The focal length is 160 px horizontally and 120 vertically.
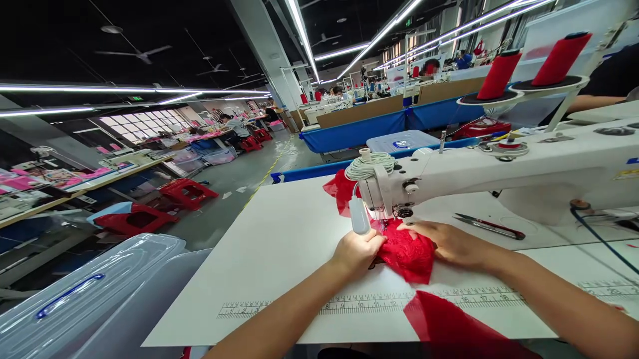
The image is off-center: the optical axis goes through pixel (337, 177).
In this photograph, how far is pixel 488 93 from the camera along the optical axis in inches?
15.23

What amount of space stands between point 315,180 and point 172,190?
2941 millimetres

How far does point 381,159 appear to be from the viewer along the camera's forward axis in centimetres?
23.6

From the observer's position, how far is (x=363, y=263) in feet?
0.879

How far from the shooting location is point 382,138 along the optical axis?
1.282 m

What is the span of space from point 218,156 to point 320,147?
4400 millimetres

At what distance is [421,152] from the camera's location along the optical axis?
31.4 cm

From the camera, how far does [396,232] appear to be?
0.350m

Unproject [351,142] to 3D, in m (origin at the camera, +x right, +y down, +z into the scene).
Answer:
(0.160, -0.534, 1.799)

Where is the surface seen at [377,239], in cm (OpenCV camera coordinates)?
(7.5, 15.1, 29.5)

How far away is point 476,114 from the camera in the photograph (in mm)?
2409

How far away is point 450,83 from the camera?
1.633 m

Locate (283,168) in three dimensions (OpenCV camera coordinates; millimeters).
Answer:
(-1099, -266, 3272)

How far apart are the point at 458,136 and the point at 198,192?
13.115 ft

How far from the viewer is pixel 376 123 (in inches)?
65.12
